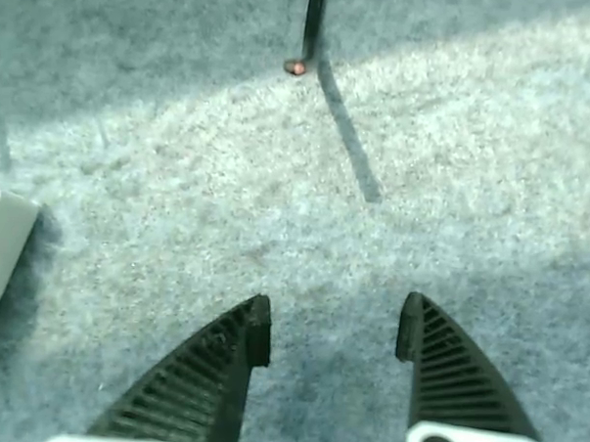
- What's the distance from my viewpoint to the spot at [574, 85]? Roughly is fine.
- About 0.15 m
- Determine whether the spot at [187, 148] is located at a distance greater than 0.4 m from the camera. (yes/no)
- No
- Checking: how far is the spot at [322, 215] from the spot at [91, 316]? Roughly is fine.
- About 0.08 m
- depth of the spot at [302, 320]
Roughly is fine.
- About 0.13 m
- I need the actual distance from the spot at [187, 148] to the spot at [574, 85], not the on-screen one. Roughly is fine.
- About 0.13 m
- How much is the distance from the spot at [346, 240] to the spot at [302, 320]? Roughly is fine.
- About 0.03 m
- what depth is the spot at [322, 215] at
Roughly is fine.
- About 0.14 m
